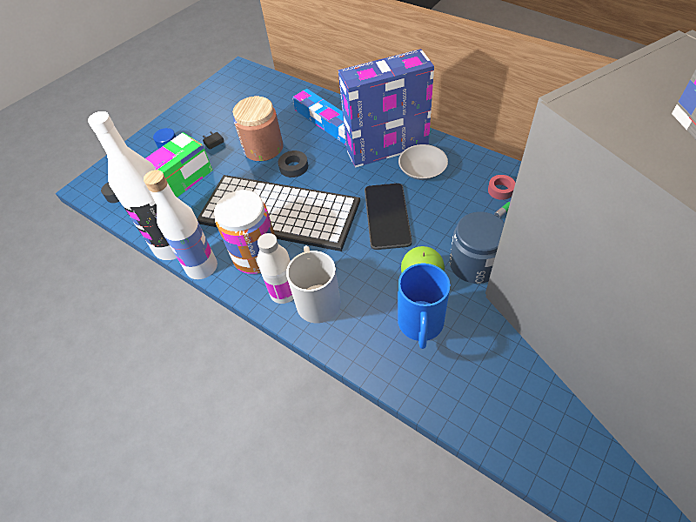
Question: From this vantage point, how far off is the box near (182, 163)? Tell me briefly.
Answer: Around 1010 mm.

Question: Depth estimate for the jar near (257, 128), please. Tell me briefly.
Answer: Approximately 1016 mm.

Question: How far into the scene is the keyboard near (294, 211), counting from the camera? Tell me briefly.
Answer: Roughly 975 mm.

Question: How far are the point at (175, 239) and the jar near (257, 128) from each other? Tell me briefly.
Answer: Roughly 320 mm.

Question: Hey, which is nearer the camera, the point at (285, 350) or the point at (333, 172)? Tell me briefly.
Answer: It looks like the point at (333, 172) is nearer.

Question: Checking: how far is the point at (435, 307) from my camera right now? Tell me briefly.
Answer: Its depth is about 730 mm.

